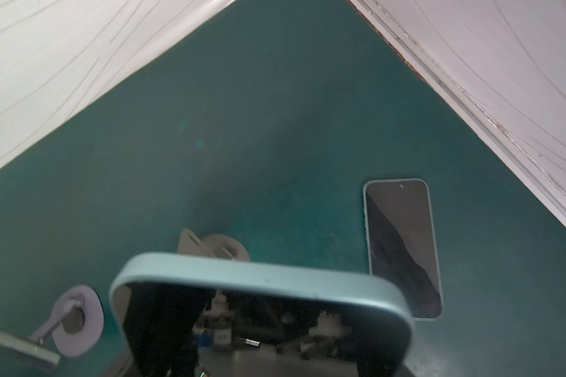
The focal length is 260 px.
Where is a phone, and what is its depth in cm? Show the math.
Position in the image: (400, 230)
Endpoints: (368, 253), (435, 246)
Span in the image = √((435 − 368)² + (253 − 246)²) = 67 px
Real span ≈ 7.5 cm
Distance = focal length × real span ÷ span in the image = 260 × 7.5 ÷ 67 = 29.1 cm
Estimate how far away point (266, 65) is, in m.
0.41
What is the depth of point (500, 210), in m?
0.30
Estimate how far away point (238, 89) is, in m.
0.41
